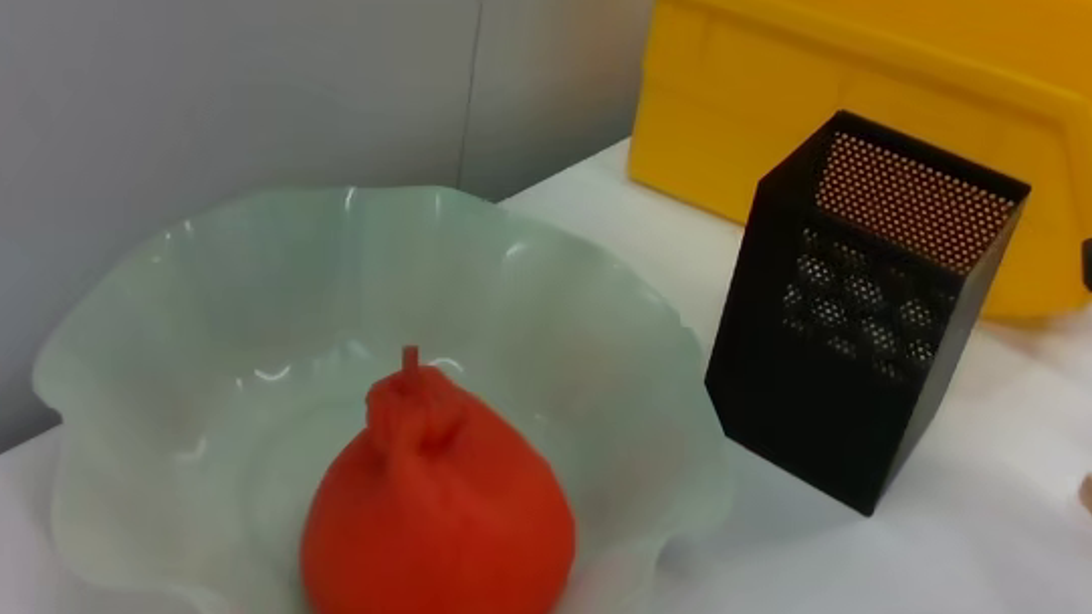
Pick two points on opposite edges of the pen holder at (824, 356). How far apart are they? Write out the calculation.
Physical size ≈ 12.7 cm
Opposite edges: (779, 465), (914, 140)
Size in the image = √((914 - 779)² + (465 - 140)²) = 352 px
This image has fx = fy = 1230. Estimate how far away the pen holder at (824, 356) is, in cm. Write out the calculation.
Depth = focal length · physical size / size in the image = 1230 · 12.7 / 352 = 44.4 cm
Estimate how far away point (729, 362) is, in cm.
44.4
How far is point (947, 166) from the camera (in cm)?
43.9
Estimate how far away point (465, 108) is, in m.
0.586
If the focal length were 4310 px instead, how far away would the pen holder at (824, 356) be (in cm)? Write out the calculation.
Depth = focal length · physical size / size in the image = 4310 · 12.7 / 352 = 155.5 cm
